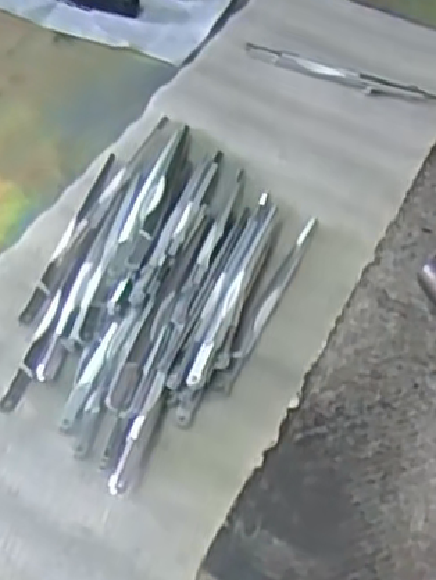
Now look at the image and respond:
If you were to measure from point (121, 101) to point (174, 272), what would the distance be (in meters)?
0.135

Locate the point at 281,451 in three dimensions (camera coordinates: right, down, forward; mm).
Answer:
(20, 51, 290)

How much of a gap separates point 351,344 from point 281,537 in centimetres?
7.3

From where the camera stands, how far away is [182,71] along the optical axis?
0.491 m

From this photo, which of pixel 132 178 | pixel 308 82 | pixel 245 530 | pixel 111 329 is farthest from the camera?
pixel 308 82

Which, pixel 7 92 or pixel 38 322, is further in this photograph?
pixel 7 92

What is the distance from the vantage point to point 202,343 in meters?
0.365

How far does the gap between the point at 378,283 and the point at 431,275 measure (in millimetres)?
22

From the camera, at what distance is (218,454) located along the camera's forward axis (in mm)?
351

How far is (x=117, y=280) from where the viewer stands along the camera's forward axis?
0.389m

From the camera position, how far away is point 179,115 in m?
0.467

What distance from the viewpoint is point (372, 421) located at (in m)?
0.295

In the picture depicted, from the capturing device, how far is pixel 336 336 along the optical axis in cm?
31.6

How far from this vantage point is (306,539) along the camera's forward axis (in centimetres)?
27.3

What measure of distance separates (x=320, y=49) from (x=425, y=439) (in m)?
0.279

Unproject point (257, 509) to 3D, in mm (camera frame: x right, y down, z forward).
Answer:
(12, 66, 278)

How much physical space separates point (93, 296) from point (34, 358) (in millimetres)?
36

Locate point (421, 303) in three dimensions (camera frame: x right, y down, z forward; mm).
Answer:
(74, 5, 323)

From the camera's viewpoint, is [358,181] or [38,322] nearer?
[38,322]

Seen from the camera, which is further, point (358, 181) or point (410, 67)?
point (410, 67)

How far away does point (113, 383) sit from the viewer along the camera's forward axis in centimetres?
35.9

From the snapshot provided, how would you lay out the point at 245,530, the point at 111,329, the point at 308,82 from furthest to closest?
the point at 308,82 > the point at 111,329 > the point at 245,530

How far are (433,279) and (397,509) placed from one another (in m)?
0.082
